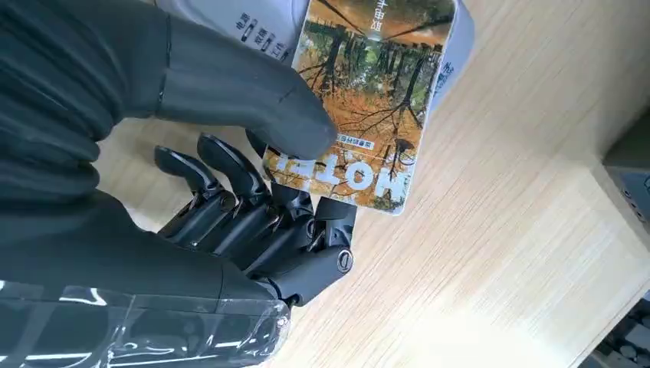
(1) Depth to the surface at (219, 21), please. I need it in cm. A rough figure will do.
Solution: It's roughly 12 cm from the lens.
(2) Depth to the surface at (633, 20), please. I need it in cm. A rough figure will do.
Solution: It's roughly 22 cm from the lens.
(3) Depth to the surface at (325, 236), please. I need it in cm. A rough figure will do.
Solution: It's roughly 13 cm from the lens.
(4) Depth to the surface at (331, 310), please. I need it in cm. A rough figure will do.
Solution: It's roughly 23 cm from the lens.
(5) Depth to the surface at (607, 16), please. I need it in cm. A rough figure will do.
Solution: It's roughly 21 cm from the lens.
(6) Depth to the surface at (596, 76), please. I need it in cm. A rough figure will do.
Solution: It's roughly 23 cm from the lens.
